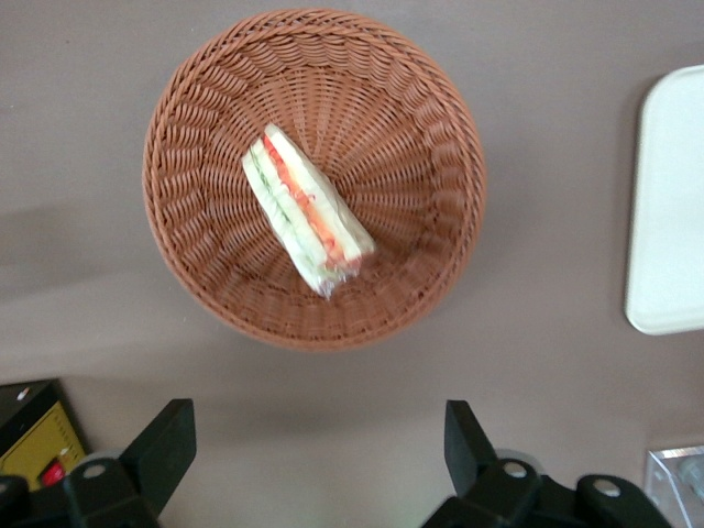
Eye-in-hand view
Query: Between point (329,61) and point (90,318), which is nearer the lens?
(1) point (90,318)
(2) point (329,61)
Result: 2
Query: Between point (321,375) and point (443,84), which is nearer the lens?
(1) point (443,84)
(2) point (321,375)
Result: 1
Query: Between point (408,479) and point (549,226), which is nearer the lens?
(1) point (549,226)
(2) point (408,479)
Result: 1
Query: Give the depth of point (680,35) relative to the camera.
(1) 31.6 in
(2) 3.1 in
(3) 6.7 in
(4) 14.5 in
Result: 4
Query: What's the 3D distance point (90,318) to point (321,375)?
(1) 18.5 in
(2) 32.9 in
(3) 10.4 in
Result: 3
